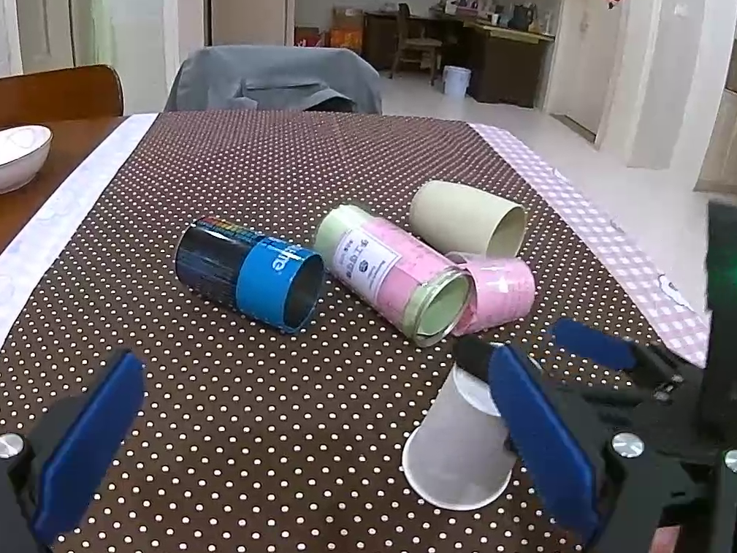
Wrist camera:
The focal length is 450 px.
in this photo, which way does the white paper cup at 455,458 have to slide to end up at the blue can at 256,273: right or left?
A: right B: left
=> B
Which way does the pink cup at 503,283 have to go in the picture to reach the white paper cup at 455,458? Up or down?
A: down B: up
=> A
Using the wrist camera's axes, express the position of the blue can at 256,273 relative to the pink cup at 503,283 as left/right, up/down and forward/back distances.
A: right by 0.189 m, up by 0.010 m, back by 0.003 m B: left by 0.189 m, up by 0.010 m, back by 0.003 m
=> B
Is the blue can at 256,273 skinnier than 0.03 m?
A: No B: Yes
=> A
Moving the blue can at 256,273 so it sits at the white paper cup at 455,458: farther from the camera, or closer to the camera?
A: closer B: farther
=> A
